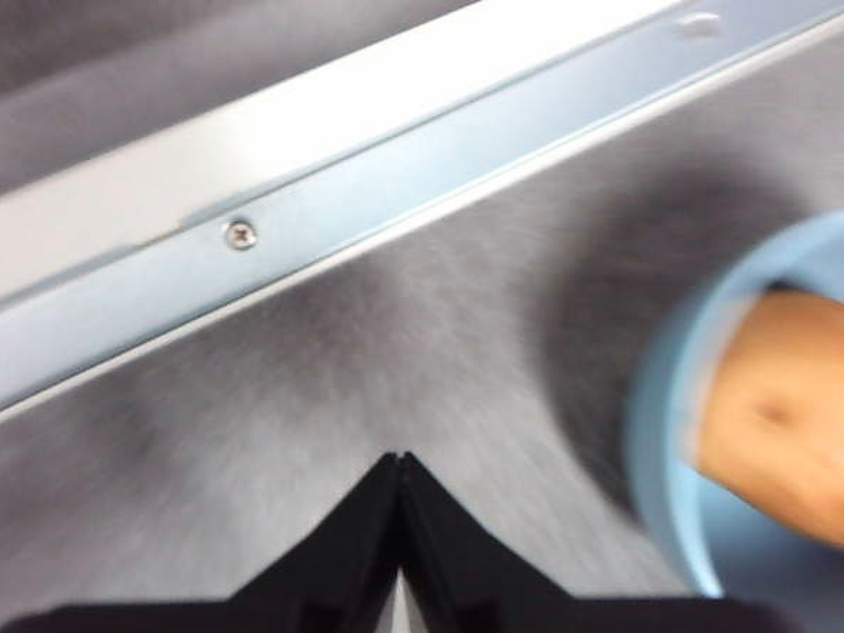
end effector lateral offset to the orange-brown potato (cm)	9.2 to the right
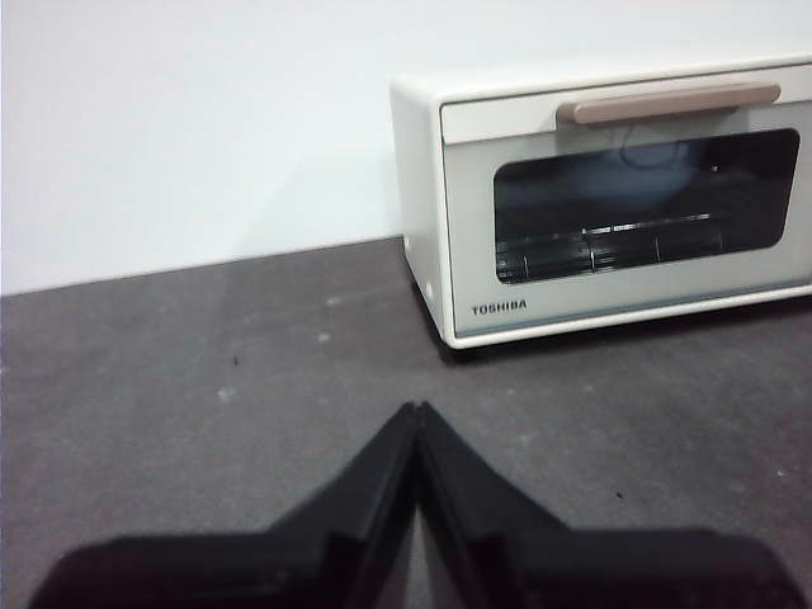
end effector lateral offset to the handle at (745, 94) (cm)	19.9 to the right
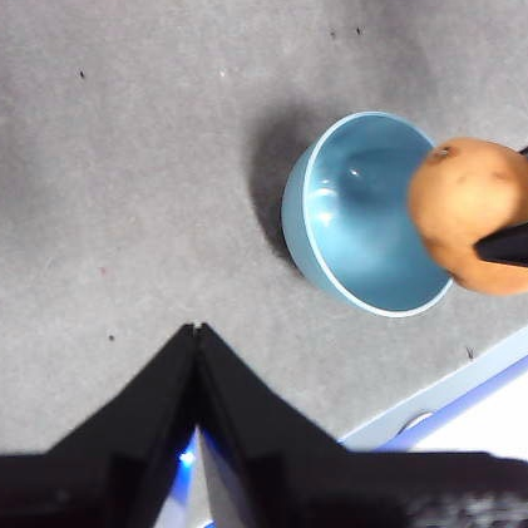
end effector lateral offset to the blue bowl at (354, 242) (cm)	10.5 to the right
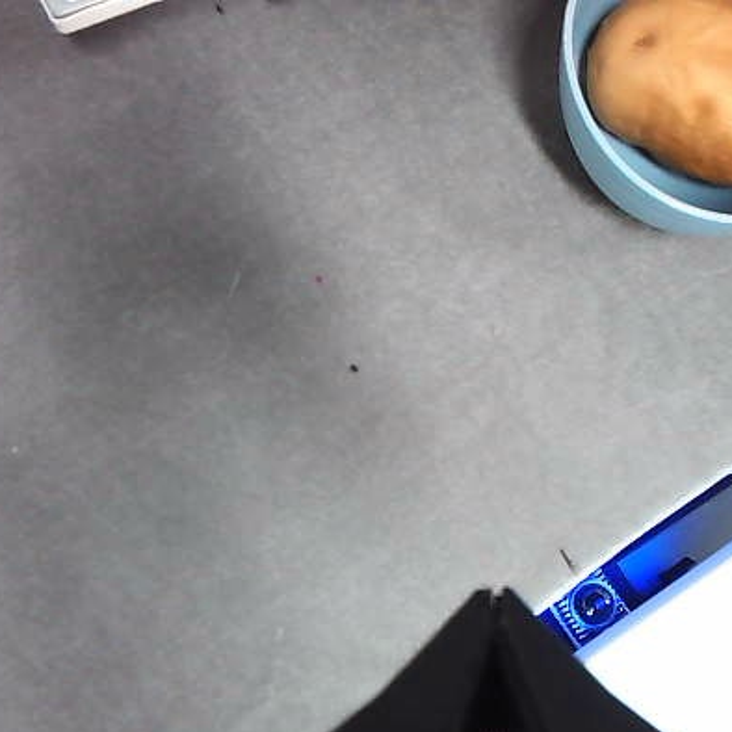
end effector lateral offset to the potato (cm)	7.6 to the right
